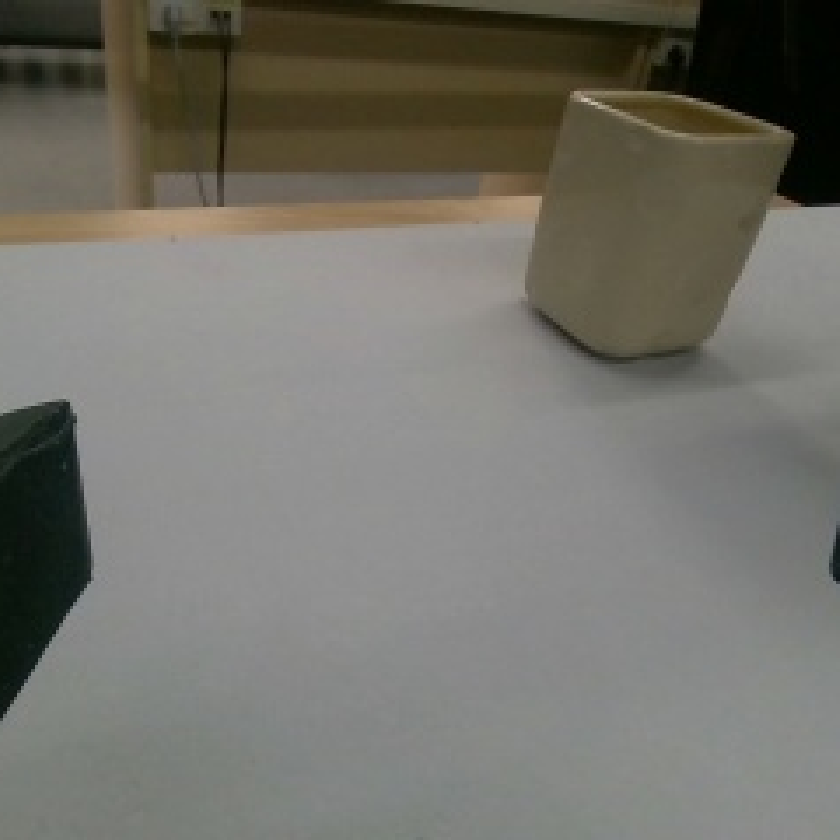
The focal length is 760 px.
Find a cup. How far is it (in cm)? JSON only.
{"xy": [666, 166], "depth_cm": 31.1}
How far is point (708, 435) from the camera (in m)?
0.33
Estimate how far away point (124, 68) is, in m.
1.52
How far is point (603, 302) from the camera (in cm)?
35.2
